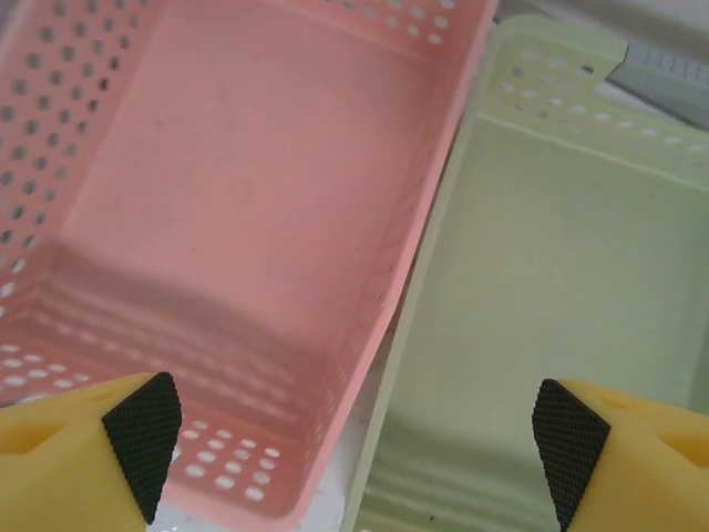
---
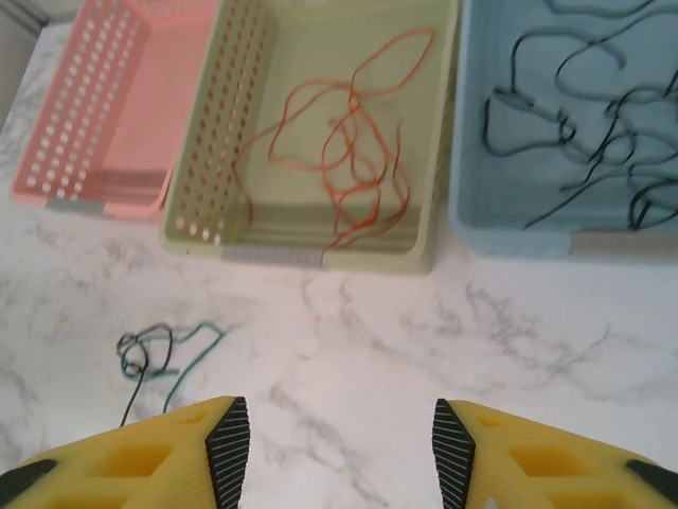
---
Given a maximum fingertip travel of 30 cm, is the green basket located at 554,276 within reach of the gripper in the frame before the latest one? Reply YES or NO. YES
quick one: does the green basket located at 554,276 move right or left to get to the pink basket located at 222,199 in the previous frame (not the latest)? left
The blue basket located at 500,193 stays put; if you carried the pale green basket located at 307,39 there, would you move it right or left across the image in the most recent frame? right
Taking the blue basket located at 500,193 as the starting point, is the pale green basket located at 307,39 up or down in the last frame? up
